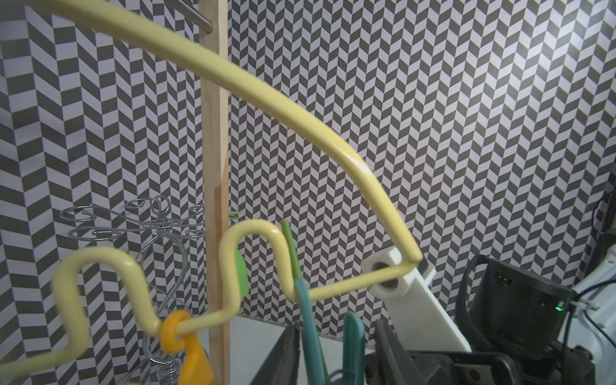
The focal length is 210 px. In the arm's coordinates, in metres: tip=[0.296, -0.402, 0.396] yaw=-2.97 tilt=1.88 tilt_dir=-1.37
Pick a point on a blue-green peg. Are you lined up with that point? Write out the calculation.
Blue-green peg: pixel (308, 317)
Going straight down, the gripper lands at: (326, 328)
Error right in the image ~ -0.008 m
Error up in the image ~ -0.007 m (measured parallel to the ground, though from here the point appears above the landing spot)
Image right, in the arm's axes = (cos(yaw), sin(yaw)) = (cos(-2.97), sin(-2.97)) = (-0.985, -0.171)
Image up, in the arm's axes = (-sin(yaw), cos(yaw)) = (0.171, -0.985)
Move = error right * image right + error up * image up = -0.008 * (-0.985, -0.171) + (-0.007) * (0.171, -0.985) = (0.007, 0.008) m
Target = tip + move = (0.296, -0.402) + (0.007, 0.008) = (0.303, -0.394) m
Distance to move = sqrt(0.007**2 + 0.008**2) = 0.011 m
Lined up (within 0.02 m)? 0.011 < 0.02, so yes
